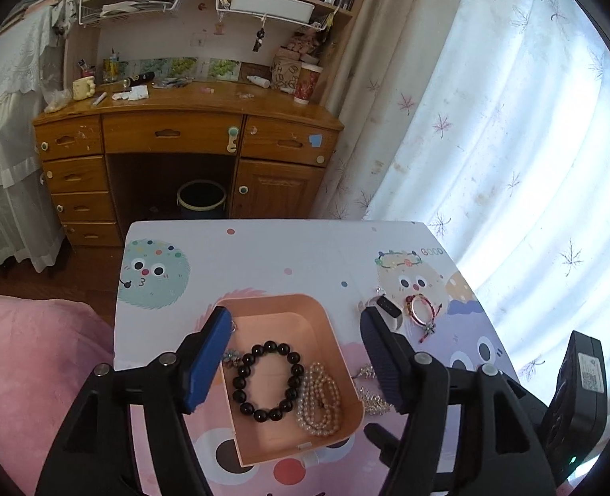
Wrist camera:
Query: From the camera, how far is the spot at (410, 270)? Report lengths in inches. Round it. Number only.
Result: 18
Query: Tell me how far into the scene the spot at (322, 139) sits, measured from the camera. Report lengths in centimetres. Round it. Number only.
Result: 81
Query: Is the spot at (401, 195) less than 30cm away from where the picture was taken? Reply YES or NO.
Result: NO
